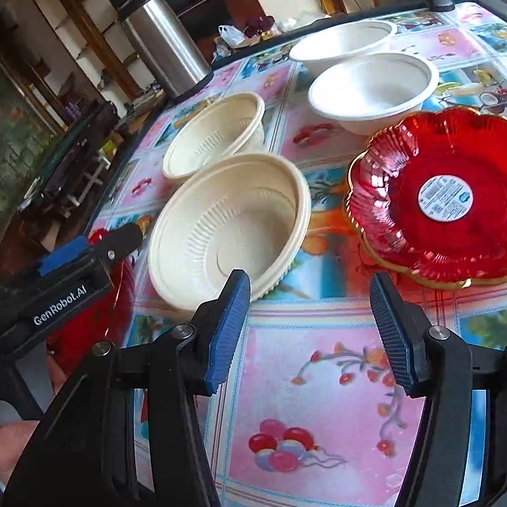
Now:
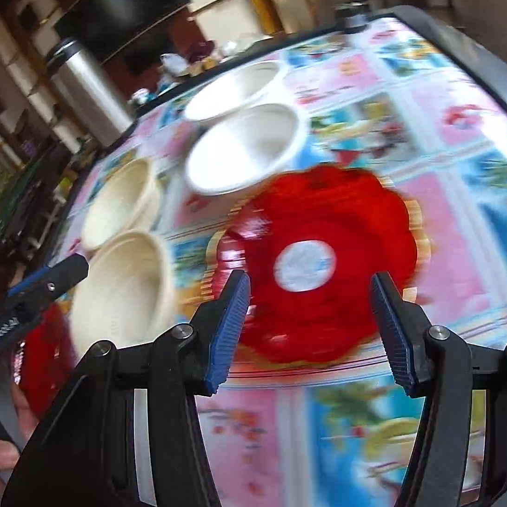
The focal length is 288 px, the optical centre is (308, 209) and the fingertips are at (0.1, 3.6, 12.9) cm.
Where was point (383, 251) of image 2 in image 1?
out of view
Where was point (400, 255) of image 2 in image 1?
out of view
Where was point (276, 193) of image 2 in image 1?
[413, 128]
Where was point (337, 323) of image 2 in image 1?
[484, 251]
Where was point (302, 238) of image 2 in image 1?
[440, 172]
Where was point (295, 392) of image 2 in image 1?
[446, 323]
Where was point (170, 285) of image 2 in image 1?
[308, 203]
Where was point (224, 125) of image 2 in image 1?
[344, 66]
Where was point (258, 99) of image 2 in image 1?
[375, 48]
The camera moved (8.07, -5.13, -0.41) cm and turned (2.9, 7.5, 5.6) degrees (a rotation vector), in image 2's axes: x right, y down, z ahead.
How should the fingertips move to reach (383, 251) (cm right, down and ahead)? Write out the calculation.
Match in image 1: out of view, so can't triangulate
Depth by eye ~ 20.2 cm
Right of the camera ~ 5.4 cm
Down from the camera ~ 3.1 cm
Offset = (right, down, depth) - fingertips = (5.4, 3.1, 20.2) - (0.1, 3.6, 12.9) = (5.3, -0.5, 7.3) cm
Between the fingers? no
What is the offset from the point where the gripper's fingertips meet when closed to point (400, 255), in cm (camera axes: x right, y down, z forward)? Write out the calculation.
Match in image 1: out of view, so can't triangulate
Depth by eye ~ 18.6 cm
Right of the camera ~ 6.2 cm
Down from the camera ~ 3.1 cm
Offset = (right, down, depth) - fingertips = (6.2, 3.1, 18.6) - (0.1, 3.6, 12.9) = (6.1, -0.5, 5.7) cm
Between the fingers? no
